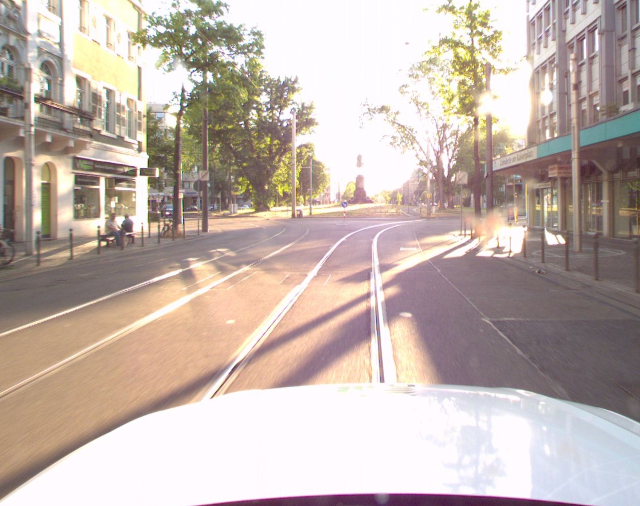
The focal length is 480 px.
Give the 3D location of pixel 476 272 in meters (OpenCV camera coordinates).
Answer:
(3.57, 0.43, 10.64)

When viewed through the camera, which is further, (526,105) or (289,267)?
(526,105)

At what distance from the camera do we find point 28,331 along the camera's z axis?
6430 millimetres

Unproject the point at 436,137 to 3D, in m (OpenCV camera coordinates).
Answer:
(16.36, -15.68, 63.95)

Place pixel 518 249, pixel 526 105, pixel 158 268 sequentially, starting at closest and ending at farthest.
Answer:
pixel 158 268, pixel 518 249, pixel 526 105

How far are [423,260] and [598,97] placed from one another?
43.5 ft

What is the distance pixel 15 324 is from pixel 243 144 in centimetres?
6136

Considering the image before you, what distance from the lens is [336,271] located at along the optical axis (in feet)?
37.2

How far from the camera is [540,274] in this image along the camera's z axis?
10.4 m

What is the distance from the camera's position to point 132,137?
1133 inches

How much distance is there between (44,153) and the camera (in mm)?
21195

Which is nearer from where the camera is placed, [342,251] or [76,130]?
[342,251]

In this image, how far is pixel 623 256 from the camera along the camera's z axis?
1211cm

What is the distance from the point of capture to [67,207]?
75.5 ft

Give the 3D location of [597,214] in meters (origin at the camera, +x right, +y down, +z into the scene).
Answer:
(11.90, -1.58, 19.35)

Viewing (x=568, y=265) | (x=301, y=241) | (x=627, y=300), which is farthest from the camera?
(x=301, y=241)

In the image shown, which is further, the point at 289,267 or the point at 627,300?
the point at 289,267

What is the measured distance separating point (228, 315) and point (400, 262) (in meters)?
6.54

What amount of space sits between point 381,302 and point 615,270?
6190 mm

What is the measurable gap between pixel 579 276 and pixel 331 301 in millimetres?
5640

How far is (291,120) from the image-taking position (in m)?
63.5

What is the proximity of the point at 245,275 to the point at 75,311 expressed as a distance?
12.7 feet

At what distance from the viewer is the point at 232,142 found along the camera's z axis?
6446 cm
